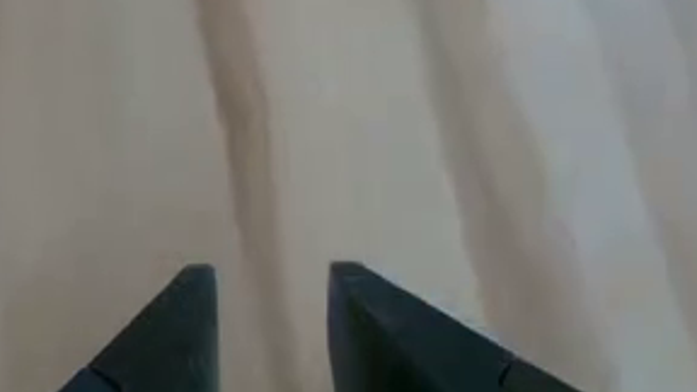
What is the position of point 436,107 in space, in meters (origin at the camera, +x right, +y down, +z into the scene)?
(0.017, -0.018, 0.168)

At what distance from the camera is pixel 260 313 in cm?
14.3

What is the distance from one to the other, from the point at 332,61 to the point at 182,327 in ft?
0.297

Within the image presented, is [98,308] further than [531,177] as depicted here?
No

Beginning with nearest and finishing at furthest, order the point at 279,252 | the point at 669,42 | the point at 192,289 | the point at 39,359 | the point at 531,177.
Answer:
the point at 192,289 < the point at 39,359 < the point at 279,252 < the point at 531,177 < the point at 669,42

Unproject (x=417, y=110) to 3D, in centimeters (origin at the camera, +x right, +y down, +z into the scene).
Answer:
(1.3, -1.8, 16.6)

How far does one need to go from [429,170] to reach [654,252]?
0.167 ft

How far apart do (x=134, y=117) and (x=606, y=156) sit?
0.330ft

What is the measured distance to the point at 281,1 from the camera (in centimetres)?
16.1

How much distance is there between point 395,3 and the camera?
0.171 meters

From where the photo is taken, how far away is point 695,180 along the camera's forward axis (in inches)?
7.32

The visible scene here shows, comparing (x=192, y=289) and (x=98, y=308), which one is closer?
(x=192, y=289)

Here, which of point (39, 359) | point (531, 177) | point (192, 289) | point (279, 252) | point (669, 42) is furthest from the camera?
point (669, 42)

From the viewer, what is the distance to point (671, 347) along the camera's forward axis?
0.172m

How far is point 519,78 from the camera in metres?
0.177

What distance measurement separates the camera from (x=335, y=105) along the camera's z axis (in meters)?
0.159

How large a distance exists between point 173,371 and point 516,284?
10.3 centimetres

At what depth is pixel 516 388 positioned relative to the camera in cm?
7.4

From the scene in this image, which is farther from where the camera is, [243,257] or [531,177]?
[531,177]

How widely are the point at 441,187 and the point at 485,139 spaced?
0.61 inches

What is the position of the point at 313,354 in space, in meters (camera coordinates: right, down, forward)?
(-0.007, 0.029, 0.145)

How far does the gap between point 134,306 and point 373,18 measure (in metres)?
0.079

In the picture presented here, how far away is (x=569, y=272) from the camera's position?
6.64 inches
